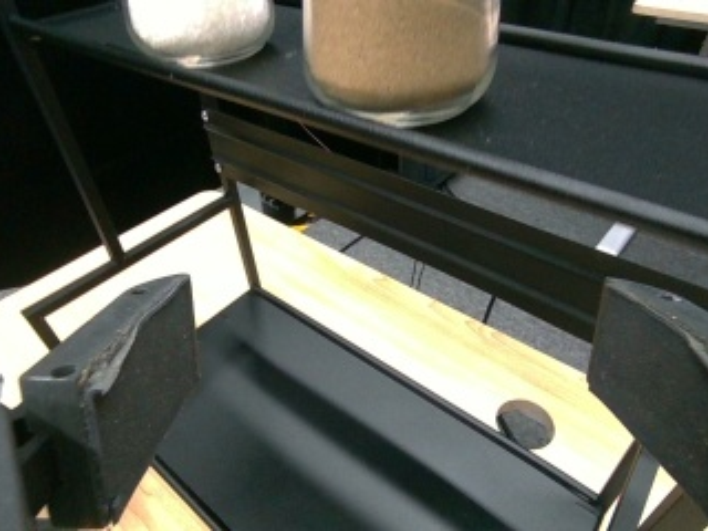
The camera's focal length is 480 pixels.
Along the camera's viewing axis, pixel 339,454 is 0.364 m out.
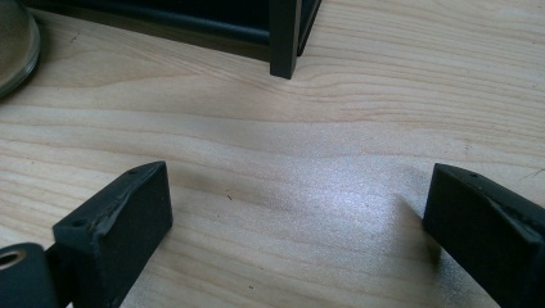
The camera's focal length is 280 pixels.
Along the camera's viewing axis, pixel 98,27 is 0.086 m out.
